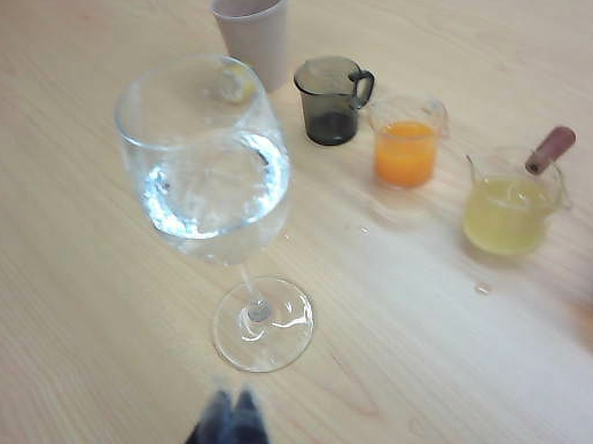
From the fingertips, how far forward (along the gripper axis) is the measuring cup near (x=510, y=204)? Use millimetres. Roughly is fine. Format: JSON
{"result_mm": 249}
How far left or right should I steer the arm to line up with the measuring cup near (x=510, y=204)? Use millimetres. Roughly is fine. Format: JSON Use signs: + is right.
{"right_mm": 161}
